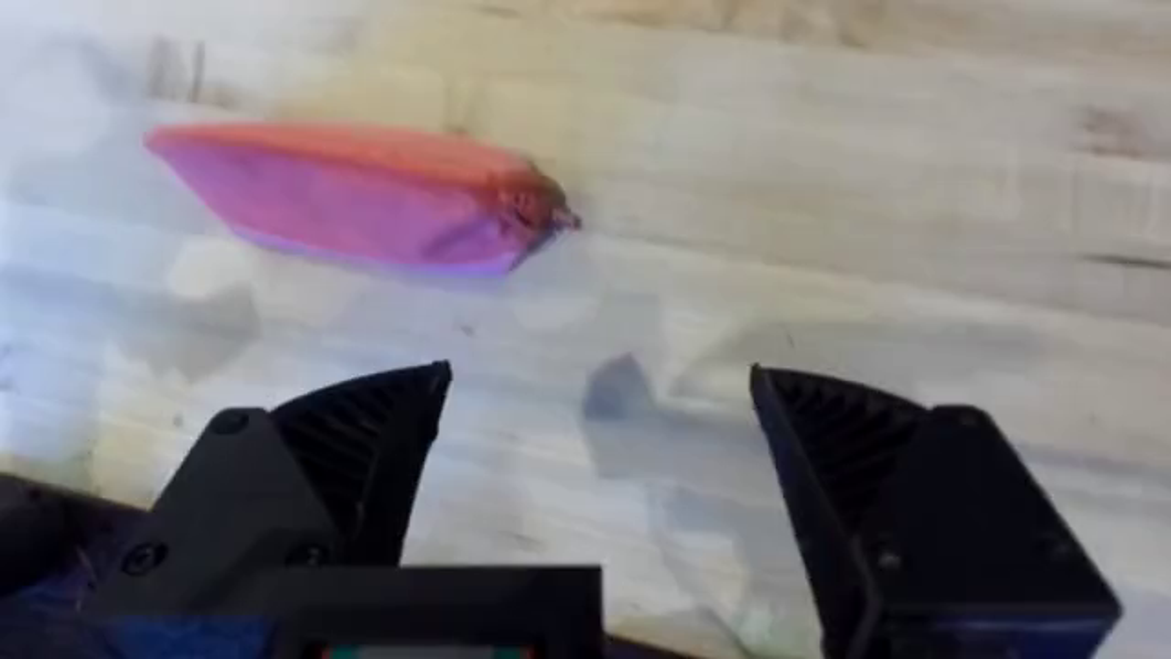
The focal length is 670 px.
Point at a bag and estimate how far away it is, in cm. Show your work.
Location: (350, 191)
Endpoints: (173, 171), (574, 217)
Apparent size = √((574 - 173)² + (217 - 171)²) = 404 px
True size ≈ 23.5 cm
Distance = focal length · true size / apparent size = 670 · 23.5 / 404 = 39.0 cm
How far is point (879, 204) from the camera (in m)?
0.395
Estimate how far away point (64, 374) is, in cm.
47.9
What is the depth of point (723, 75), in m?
0.413
